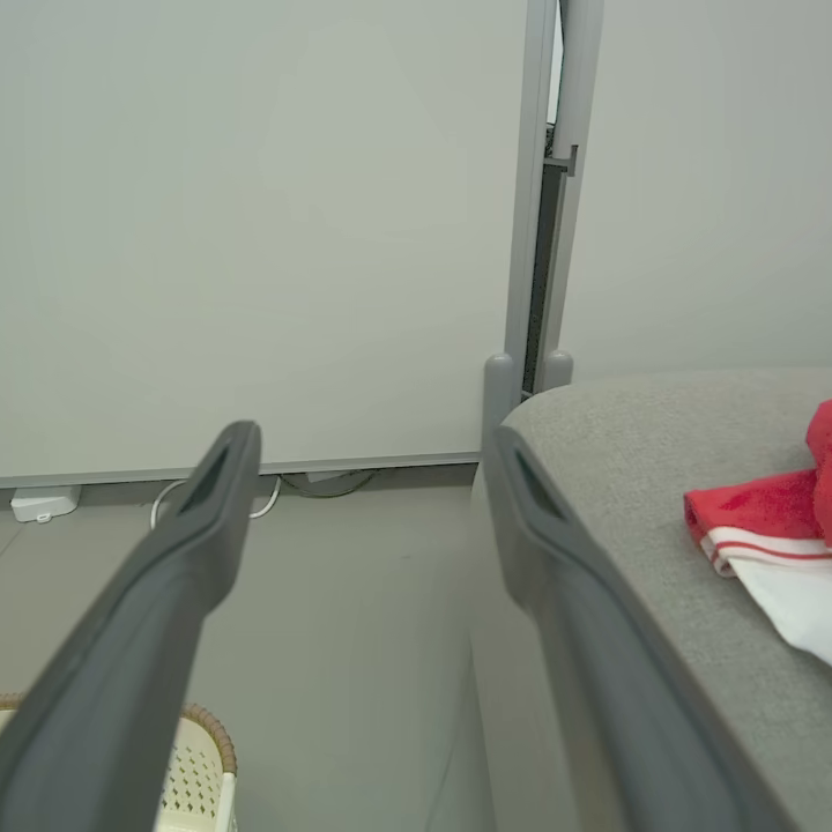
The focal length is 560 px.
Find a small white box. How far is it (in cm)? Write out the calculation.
Pixel: (41, 504)
Endpoints: (12, 506), (76, 503)
Size in the image = √((76 − 12)² + (506 − 503)²) = 64 px
Physical size ≈ 9.7 cm
Distance = focal length × physical size ÷ size in the image = 560 × 9.7 ÷ 64 = 84.9 cm
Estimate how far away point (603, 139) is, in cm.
62.9
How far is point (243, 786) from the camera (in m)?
0.535
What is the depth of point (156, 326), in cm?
73.3
